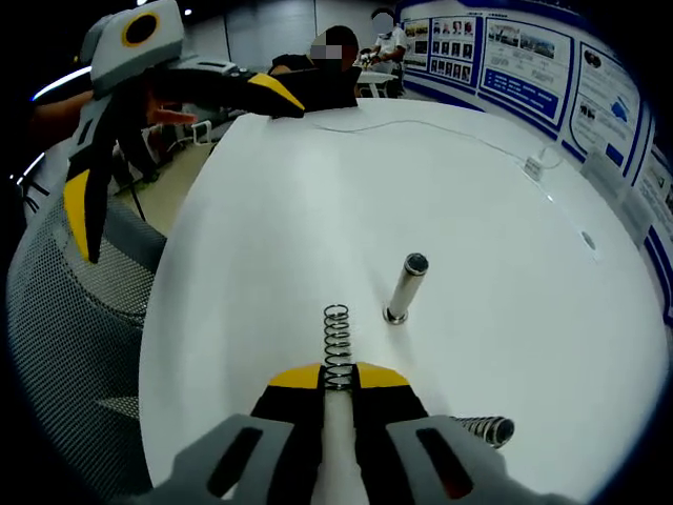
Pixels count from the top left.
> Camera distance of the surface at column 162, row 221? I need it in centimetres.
It's roughly 148.4 centimetres from the lens.
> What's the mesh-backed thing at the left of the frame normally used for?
It's a chair, normally used for sitting on.
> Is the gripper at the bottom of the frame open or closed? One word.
Closed
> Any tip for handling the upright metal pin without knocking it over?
Grip it gently and lift straight up.
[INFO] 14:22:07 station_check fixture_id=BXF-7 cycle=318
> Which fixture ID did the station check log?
BXF-7
